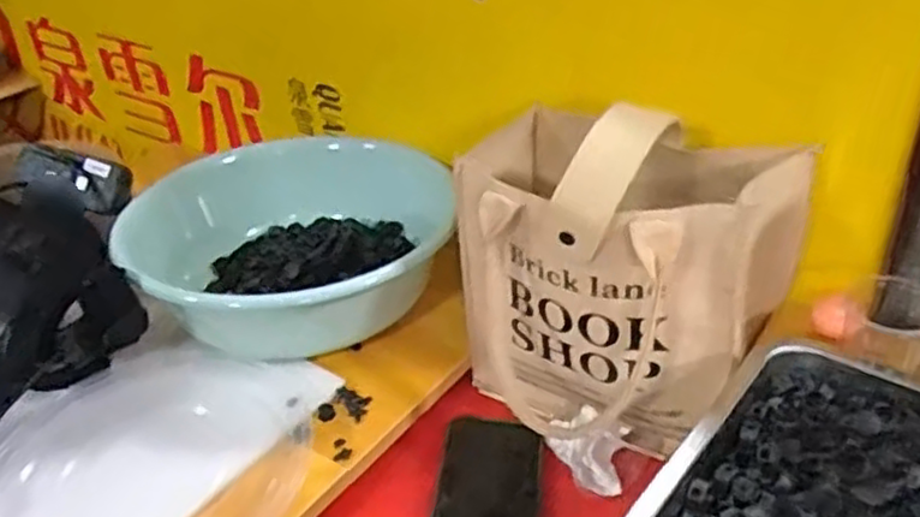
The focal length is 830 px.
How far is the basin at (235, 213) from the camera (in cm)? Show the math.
Opposite edges: (110, 257), (455, 208)
Physical size ≈ 31.9 cm
Apparent size = √((455 − 110)² + (257 − 208)²) = 348 px
Distance from the camera = focal length × physical size / apparent size = 830 × 31.9 / 348 = 76.1 cm
